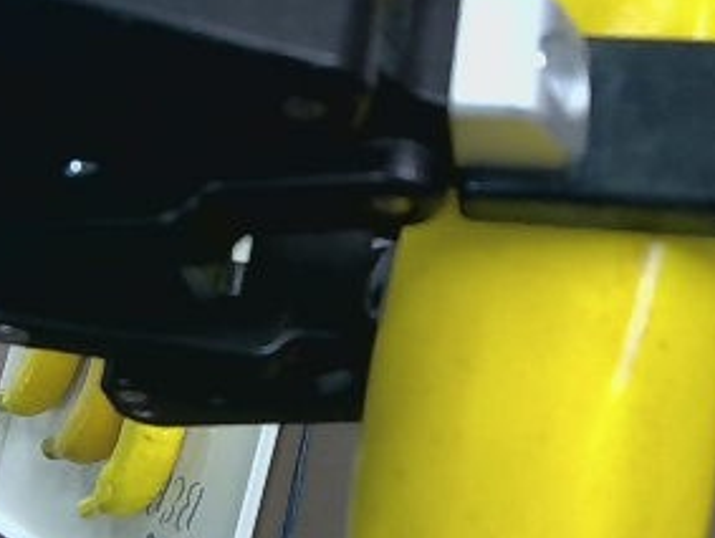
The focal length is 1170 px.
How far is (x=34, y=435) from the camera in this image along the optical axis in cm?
86.4

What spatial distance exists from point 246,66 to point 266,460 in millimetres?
532

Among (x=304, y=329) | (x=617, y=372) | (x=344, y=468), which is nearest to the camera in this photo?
(x=617, y=372)

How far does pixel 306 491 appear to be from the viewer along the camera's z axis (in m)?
0.59

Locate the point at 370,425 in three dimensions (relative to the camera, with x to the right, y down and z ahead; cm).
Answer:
(0.1, 1.7, 13.1)

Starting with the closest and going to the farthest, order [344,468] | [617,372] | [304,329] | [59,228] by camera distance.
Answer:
[617,372] → [59,228] → [304,329] → [344,468]

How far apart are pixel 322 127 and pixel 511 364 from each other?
31 mm

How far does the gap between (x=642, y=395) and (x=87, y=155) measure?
0.06m

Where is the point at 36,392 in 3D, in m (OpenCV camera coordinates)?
(-0.222, 0.085, 0.828)

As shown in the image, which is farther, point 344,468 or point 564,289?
point 344,468

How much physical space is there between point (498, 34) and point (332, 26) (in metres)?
0.02

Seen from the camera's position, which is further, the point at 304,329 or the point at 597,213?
the point at 304,329

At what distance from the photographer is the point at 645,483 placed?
0.12m

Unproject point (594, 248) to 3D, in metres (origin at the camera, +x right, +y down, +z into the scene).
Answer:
(0.024, -0.002, 0.119)

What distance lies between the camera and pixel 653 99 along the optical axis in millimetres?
117

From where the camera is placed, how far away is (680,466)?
0.12 metres

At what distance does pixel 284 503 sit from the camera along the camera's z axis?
0.60 meters

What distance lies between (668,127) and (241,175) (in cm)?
4.3

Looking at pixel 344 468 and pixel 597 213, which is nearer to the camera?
pixel 597 213

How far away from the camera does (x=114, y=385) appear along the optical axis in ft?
0.58

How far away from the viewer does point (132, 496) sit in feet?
2.28

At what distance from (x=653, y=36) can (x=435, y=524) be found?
0.06 meters

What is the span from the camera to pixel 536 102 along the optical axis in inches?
4.25
